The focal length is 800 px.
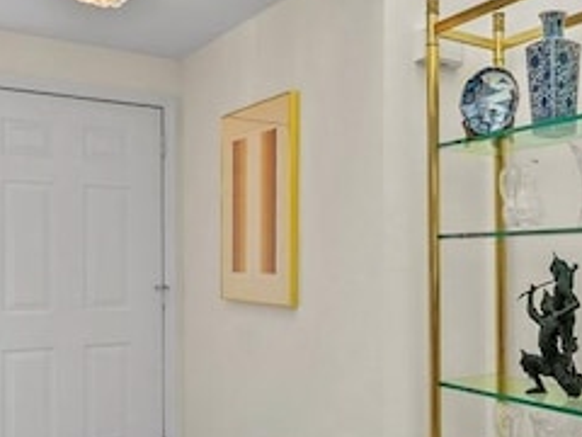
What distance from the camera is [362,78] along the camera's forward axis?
2935 mm

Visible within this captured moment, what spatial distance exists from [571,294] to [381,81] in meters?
1.02

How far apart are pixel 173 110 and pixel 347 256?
6.58 ft

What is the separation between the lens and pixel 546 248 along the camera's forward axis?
2.69 m

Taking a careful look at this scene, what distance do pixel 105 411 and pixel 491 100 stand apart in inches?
112

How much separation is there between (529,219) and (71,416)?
9.23 feet

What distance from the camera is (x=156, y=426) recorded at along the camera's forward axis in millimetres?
4543

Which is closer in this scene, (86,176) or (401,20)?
(401,20)

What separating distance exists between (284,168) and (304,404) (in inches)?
38.8

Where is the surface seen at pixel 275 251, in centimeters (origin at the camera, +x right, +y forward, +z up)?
(-5, 353, -14)

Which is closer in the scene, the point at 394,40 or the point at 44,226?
the point at 394,40

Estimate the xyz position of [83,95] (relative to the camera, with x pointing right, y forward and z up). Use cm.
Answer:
(-101, 445, 61)

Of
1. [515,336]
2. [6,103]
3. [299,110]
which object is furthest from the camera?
[6,103]

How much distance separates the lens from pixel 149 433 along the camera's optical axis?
14.8 feet

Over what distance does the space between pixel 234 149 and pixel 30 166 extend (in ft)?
3.52

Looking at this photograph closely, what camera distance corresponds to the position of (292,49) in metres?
3.47

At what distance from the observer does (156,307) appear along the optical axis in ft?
15.1

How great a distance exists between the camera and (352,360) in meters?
2.94

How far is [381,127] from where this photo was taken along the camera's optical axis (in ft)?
9.22

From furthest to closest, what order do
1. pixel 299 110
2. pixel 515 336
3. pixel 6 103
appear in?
pixel 6 103, pixel 299 110, pixel 515 336

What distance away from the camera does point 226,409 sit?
13.2 feet

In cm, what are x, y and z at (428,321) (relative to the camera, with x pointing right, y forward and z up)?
(49, 280, -37)

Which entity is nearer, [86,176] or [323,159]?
[323,159]
